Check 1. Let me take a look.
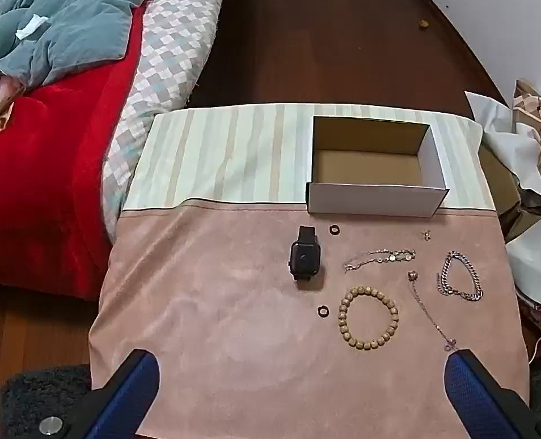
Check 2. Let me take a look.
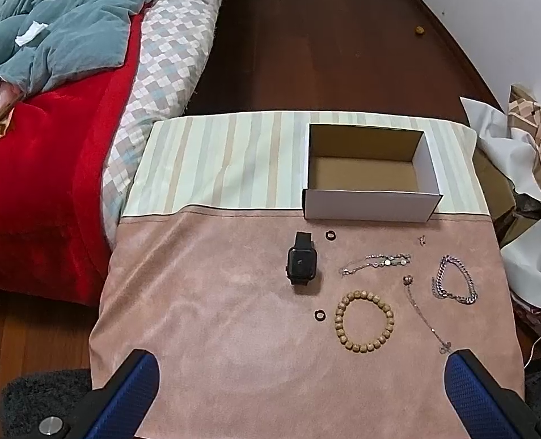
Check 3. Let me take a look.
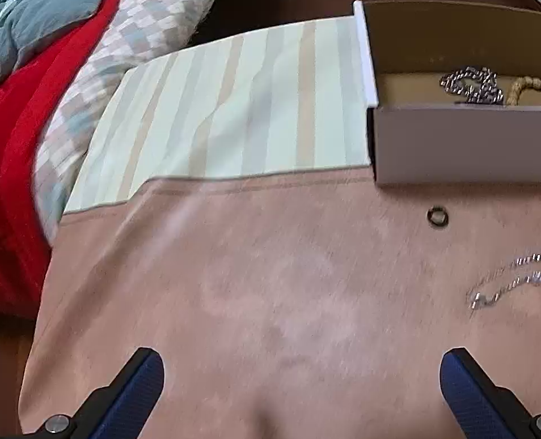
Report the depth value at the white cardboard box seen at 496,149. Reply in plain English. The white cardboard box seen at 496,149 appears at a camera distance of 16.4 cm.
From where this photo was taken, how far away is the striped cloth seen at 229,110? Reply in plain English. Measured from the camera, the striped cloth seen at 229,110 is 27.5 cm away.
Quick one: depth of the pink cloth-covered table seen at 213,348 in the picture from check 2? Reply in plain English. The image puts the pink cloth-covered table seen at 213,348 in the picture from check 2 at a depth of 40.0 cm.
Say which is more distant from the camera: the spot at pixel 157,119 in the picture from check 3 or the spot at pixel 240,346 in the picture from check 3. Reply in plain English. In terms of distance to the camera, between the spot at pixel 157,119 in the picture from check 3 and the spot at pixel 240,346 in the picture from check 3 the larger belongs to the spot at pixel 157,119 in the picture from check 3.
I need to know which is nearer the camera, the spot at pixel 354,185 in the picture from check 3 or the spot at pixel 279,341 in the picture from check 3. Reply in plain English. Of the two, the spot at pixel 354,185 in the picture from check 3 and the spot at pixel 279,341 in the picture from check 3, the one nearest the camera is the spot at pixel 279,341 in the picture from check 3.
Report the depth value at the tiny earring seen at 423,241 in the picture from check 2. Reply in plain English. The depth at the tiny earring seen at 423,241 in the picture from check 2 is 45.3 cm.
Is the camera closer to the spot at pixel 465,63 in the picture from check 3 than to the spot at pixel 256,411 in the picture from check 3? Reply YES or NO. NO
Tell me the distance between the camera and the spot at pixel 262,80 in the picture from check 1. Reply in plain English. The z-distance from the camera to the spot at pixel 262,80 in the picture from check 1 is 133.2 cm.
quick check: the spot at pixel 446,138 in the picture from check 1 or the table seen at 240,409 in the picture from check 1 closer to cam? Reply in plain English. Out of the spot at pixel 446,138 in the picture from check 1 and the table seen at 240,409 in the picture from check 1, closest to the camera is the table seen at 240,409 in the picture from check 1.
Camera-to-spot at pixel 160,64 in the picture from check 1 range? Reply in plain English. Relative to the camera, the spot at pixel 160,64 in the picture from check 1 sits at a depth of 67.3 cm.
